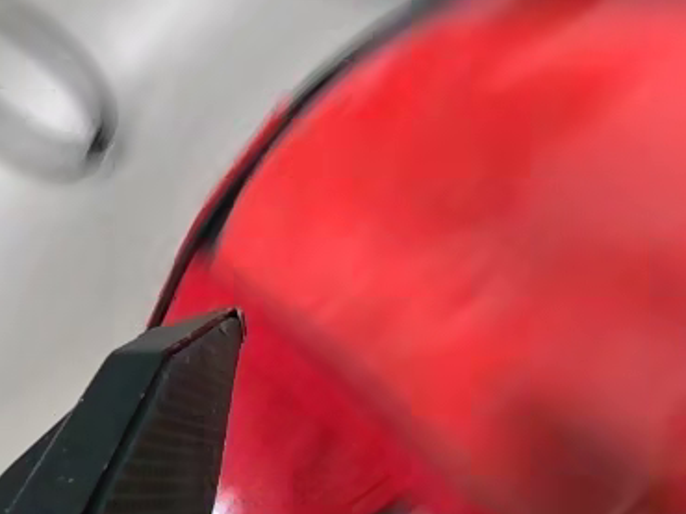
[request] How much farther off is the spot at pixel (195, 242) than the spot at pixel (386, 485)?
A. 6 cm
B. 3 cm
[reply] A. 6 cm
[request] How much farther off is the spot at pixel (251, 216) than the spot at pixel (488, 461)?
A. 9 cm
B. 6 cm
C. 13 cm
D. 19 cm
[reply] B. 6 cm
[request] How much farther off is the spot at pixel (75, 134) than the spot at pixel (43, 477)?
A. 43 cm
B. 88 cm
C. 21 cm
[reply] C. 21 cm
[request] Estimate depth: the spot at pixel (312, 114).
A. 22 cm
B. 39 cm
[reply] A. 22 cm
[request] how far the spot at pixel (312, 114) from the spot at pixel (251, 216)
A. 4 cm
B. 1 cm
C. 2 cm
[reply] A. 4 cm
